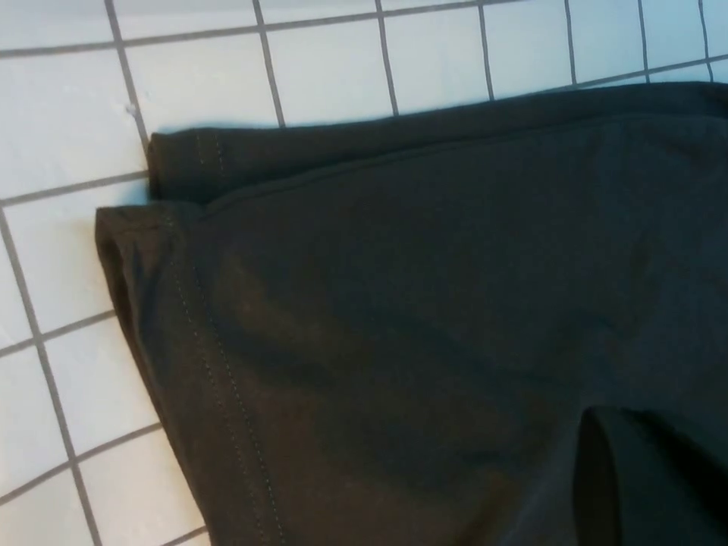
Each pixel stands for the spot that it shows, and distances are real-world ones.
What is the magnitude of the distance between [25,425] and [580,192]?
0.22 meters

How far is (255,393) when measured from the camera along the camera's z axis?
22.3 centimetres

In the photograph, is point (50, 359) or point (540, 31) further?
point (540, 31)

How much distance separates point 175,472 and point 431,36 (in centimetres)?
17.7

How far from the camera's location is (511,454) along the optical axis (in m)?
0.27

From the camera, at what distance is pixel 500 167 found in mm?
268

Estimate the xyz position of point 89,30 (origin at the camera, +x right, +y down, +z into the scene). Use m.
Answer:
(-0.079, -0.070, 0.202)

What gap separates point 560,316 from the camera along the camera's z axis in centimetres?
28.5

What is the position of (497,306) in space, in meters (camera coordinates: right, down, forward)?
(0.053, 0.013, 0.269)

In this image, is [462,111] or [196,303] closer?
[196,303]

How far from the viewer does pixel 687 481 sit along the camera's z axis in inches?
3.60

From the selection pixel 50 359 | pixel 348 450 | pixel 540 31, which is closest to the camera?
pixel 50 359

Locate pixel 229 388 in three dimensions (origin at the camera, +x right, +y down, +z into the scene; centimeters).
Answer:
(-4.3, 3.7, 21.9)

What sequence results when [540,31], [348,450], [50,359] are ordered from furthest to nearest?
[540,31] > [348,450] > [50,359]

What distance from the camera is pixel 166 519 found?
0.21 m

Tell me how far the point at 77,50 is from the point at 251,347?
4.00 inches

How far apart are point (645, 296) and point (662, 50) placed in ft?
0.37

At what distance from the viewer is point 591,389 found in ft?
0.95

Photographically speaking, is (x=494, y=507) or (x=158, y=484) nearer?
(x=158, y=484)

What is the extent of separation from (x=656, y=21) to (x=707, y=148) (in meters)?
0.06

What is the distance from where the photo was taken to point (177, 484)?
8.53 inches

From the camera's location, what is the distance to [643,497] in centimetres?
8.8

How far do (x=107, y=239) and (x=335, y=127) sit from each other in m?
0.08
